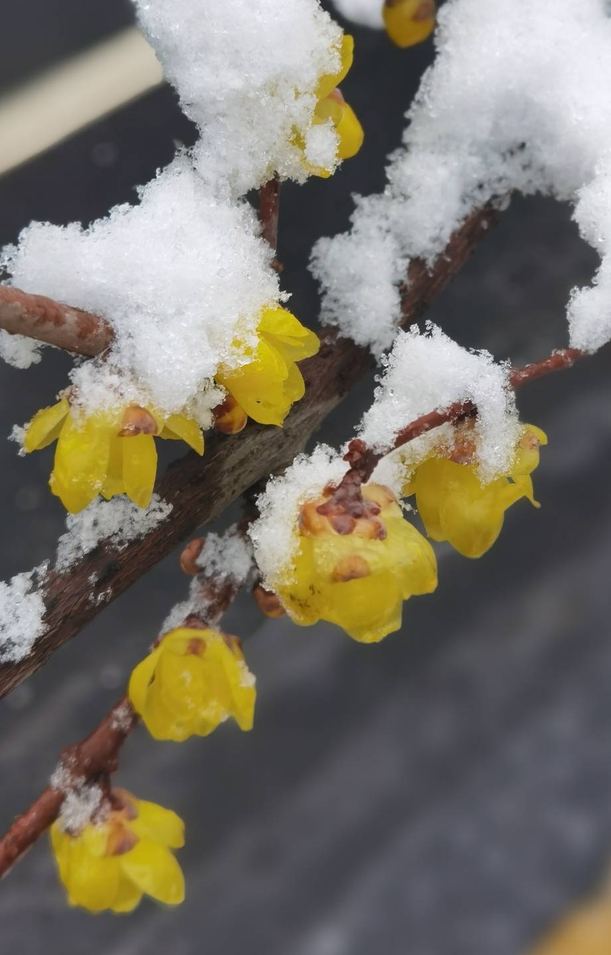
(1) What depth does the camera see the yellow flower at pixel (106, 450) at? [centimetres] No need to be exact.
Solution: Approximately 15 cm.
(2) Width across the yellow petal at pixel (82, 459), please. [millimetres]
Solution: It's about 7 mm across.
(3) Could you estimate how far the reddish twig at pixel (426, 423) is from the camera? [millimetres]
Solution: It's about 153 mm away.
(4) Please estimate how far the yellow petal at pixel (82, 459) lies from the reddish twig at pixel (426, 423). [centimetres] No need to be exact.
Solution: Roughly 4 cm in a straight line.
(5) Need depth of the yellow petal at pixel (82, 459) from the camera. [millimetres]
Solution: It's about 146 mm away.
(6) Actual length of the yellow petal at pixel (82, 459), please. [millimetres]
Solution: Roughly 12 mm.
